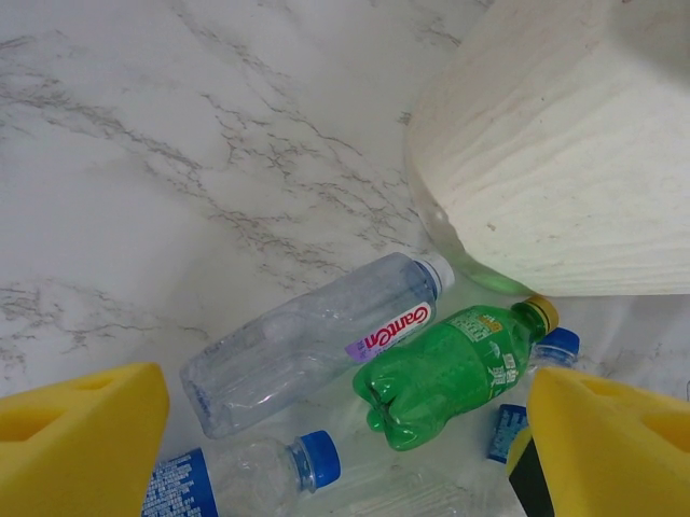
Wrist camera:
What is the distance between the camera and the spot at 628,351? 392 mm
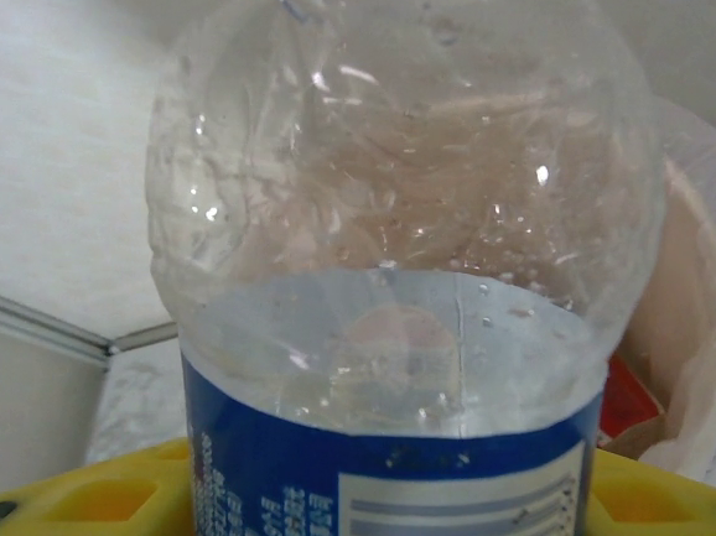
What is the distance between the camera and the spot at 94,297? 745 mm
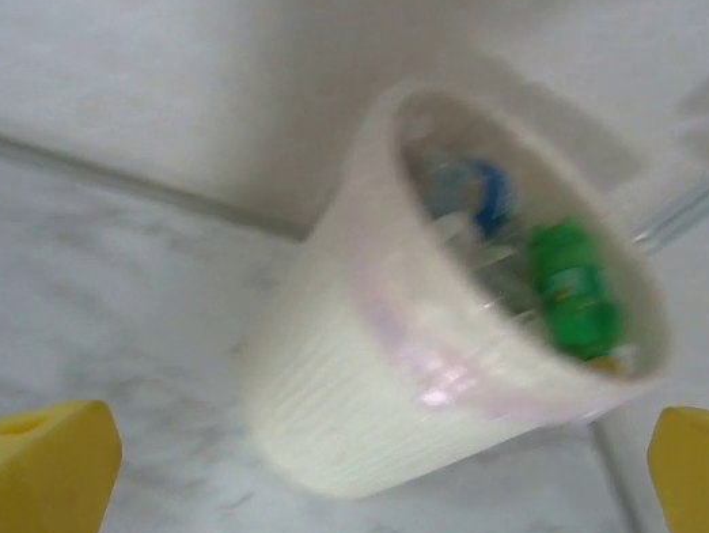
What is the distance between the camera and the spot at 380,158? 315 mm
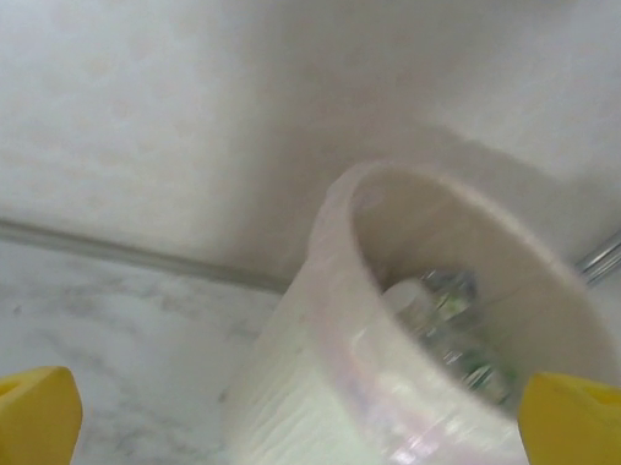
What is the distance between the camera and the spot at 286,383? 385 mm
